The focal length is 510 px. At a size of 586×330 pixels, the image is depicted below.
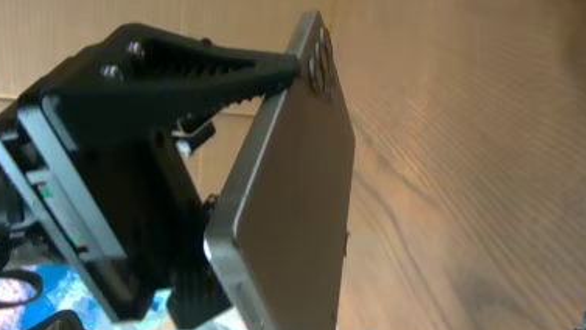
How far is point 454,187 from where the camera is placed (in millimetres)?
378

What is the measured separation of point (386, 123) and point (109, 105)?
15.29 inches

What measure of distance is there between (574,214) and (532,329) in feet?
0.247

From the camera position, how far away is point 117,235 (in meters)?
0.189

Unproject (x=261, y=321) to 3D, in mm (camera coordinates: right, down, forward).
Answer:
(-8, 39, 128)

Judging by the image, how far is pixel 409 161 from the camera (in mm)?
459

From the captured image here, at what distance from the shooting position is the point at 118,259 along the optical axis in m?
0.197

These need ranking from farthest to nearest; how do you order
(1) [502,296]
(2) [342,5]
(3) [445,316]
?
(2) [342,5]
(3) [445,316]
(1) [502,296]

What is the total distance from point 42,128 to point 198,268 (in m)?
0.094

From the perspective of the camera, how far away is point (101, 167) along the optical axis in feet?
0.607

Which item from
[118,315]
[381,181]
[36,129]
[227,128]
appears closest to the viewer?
[36,129]

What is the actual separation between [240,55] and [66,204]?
8.0cm

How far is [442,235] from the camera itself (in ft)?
1.294

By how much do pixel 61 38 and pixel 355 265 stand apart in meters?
0.506

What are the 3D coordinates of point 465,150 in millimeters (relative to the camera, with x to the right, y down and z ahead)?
(128, -11, 365)

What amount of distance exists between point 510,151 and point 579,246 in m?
0.079

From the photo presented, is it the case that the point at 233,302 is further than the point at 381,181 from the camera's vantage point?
No

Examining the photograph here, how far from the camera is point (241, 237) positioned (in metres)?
0.117

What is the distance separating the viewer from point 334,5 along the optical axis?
72.8 cm

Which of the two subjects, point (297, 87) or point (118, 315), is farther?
point (118, 315)

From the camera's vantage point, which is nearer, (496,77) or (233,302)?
(233,302)

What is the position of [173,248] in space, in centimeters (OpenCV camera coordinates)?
(-5.5, 3.8, 23.7)

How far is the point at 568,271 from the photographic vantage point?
25.8cm
